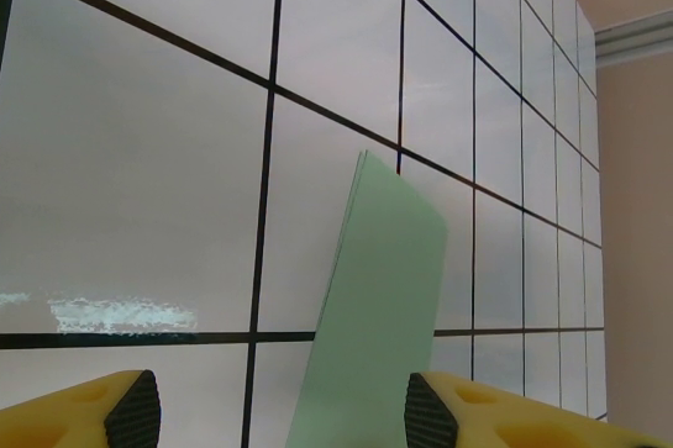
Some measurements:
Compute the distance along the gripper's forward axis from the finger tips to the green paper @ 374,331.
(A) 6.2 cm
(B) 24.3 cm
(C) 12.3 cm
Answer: C
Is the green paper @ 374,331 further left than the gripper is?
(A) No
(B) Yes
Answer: A
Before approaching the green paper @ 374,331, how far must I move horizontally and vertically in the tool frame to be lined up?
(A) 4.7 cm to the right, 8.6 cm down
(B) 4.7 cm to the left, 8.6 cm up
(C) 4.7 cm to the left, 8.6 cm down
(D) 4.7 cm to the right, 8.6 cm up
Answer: A
